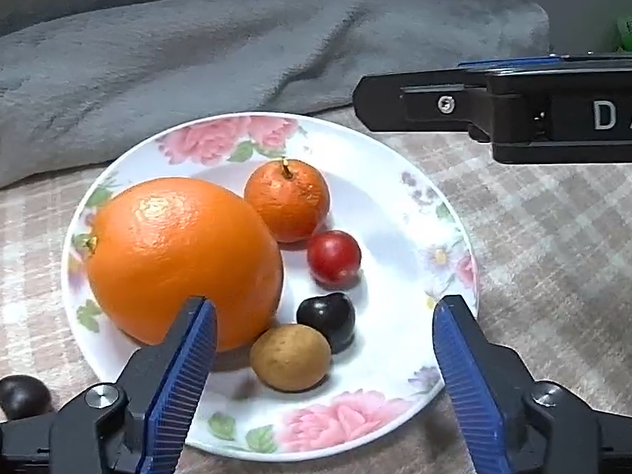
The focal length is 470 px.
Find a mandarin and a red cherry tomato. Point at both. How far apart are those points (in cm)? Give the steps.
Mandarin: at (286, 199), depth ≈ 21.1 cm
Red cherry tomato: at (334, 256), depth ≈ 20.3 cm
Gap in the image plane ≈ 3.3 cm
Depth gap = 21.1 - 20.3 = 0.8 cm
Distance = sqrt(gap in the image plane^2 + depth gap^2) = sqrt(3.3^2 + 0.8^2) = 3.4 cm
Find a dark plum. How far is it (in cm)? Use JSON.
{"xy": [23, 395], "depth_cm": 13.8}
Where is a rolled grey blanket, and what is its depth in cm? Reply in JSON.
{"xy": [153, 60], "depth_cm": 25.6}
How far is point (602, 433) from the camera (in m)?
0.06
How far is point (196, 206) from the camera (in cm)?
15.2
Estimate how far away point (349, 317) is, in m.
0.19
